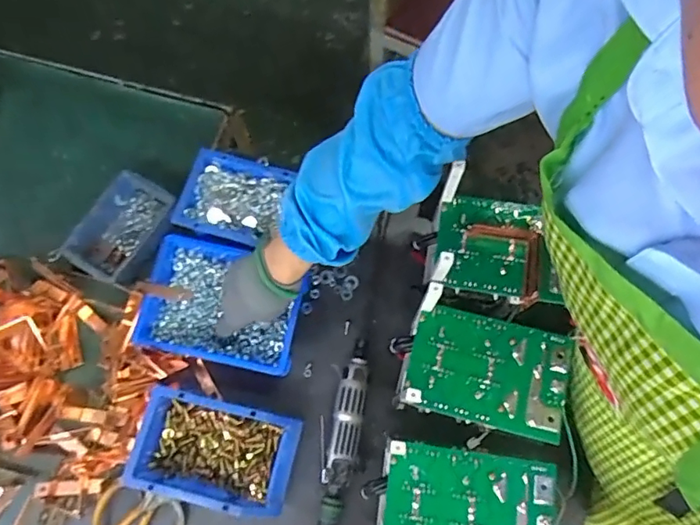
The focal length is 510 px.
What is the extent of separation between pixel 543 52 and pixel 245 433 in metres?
0.52

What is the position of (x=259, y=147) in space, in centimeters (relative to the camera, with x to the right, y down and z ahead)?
(-27.1, -34.3, 153.6)

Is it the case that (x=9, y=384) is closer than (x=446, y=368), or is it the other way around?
(x=446, y=368)

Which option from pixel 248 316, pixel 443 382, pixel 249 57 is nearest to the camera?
pixel 443 382

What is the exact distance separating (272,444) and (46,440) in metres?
0.28

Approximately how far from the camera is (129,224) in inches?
28.42

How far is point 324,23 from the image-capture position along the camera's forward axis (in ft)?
5.52

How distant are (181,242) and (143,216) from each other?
0.09 m

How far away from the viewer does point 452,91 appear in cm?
37.7

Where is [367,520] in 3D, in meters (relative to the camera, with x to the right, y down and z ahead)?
(0.021, 0.310, 0.617)

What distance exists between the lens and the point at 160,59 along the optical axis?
146.9 cm

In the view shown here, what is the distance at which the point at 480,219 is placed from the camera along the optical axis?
583mm

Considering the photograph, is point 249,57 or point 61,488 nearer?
point 61,488

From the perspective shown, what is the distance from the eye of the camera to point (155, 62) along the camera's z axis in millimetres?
1476

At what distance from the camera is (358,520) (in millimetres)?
617

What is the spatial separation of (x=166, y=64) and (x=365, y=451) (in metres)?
1.27

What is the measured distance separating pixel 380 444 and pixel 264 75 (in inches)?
49.89

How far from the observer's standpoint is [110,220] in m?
0.72

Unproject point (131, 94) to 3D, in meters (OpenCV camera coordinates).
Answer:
(-0.333, -0.256, 0.784)

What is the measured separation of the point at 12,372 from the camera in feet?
2.10

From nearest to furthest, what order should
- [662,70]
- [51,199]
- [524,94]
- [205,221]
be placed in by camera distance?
[662,70] < [524,94] < [205,221] < [51,199]

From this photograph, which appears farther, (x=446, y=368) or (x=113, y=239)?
(x=113, y=239)

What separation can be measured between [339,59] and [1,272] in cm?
129.6
